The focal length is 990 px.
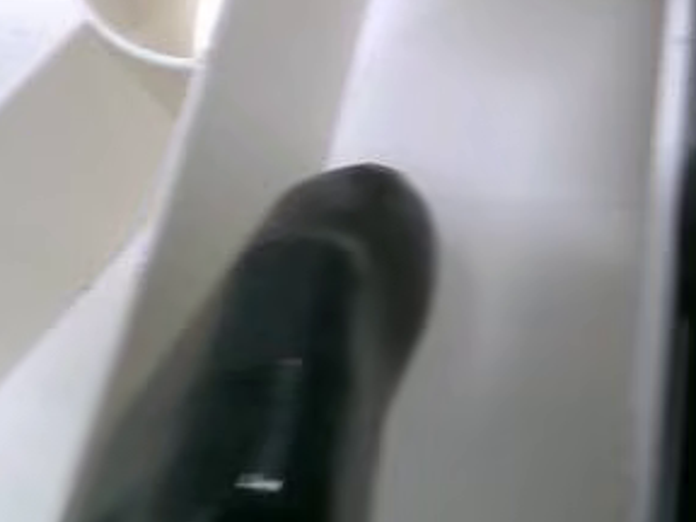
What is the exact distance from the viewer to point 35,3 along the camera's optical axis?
0.624 feet

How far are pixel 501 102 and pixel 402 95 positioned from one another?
0.051 feet

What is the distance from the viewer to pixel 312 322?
6.9cm

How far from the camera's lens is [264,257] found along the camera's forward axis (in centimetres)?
7.7

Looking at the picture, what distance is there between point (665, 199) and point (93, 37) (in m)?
0.087

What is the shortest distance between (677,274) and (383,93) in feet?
0.230

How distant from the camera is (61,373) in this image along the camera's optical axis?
14.6 cm

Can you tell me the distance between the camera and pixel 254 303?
0.071 meters

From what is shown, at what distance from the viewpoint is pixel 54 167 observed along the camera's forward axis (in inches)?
5.64

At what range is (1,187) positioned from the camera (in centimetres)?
14.0

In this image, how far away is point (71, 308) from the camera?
0.499 feet

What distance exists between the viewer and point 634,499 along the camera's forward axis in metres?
0.075

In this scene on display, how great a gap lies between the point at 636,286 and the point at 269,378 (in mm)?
60

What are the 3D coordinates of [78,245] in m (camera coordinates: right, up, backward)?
(-0.038, 0.003, -0.150)

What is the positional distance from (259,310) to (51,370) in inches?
3.36

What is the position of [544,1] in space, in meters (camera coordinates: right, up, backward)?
(0.029, 0.038, -0.140)

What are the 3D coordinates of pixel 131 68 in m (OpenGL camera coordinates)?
(-0.031, 0.028, -0.143)
